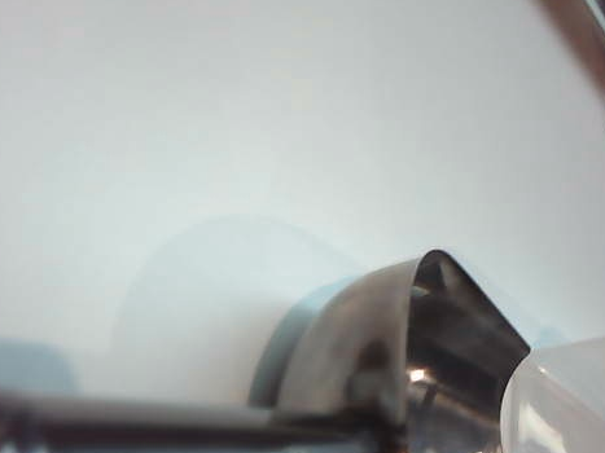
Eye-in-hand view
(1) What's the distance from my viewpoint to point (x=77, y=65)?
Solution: Estimated at 0.17 m.
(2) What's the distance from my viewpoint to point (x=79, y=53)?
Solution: Estimated at 0.17 m.
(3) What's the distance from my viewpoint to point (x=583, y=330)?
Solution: Estimated at 0.41 m.
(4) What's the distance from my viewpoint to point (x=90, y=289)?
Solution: Estimated at 0.16 m.
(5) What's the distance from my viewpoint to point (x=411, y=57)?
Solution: Estimated at 0.32 m.
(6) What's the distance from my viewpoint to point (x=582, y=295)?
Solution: Estimated at 0.43 m.
